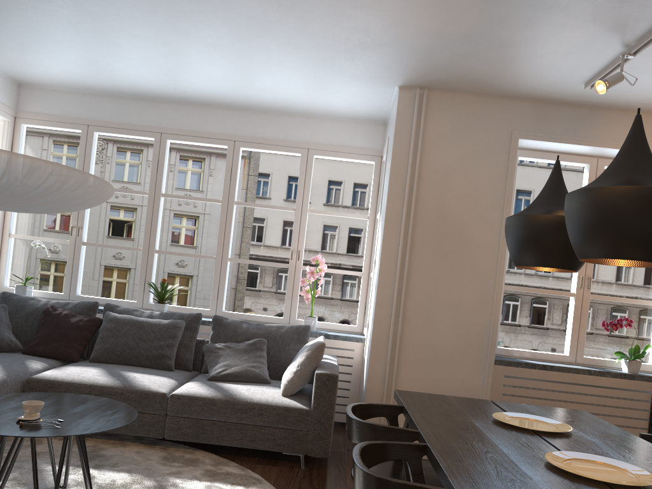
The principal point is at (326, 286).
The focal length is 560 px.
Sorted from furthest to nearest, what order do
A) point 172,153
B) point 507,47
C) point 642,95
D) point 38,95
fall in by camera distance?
point 172,153 → point 38,95 → point 642,95 → point 507,47

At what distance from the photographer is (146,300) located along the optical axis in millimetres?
5247

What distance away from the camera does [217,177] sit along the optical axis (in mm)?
60310

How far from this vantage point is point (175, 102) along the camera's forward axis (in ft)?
17.2

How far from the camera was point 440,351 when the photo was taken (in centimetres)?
427

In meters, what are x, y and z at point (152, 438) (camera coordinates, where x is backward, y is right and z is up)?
(-4.04, -1.24, -1.09)

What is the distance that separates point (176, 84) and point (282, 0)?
1918mm

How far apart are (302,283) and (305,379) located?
1.36 m

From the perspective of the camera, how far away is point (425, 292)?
168 inches

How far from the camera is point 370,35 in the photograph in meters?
3.48

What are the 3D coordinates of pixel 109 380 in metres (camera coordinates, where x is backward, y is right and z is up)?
(-3.82, -1.47, -0.64)

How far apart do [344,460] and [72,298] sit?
3.00 m

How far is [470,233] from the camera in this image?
4273 millimetres

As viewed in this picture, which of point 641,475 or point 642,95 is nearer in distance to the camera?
point 641,475

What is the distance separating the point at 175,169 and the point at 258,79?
195ft

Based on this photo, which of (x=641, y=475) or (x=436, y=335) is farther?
(x=436, y=335)

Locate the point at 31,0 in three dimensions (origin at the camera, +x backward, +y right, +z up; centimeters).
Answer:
(-350, -183, 178)

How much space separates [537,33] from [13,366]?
3.96 metres

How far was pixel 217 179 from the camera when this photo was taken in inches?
2375

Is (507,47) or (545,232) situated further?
(507,47)

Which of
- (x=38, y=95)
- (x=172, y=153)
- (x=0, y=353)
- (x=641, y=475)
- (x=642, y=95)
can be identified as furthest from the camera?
(x=172, y=153)

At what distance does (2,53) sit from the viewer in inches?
178

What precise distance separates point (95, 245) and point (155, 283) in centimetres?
5746
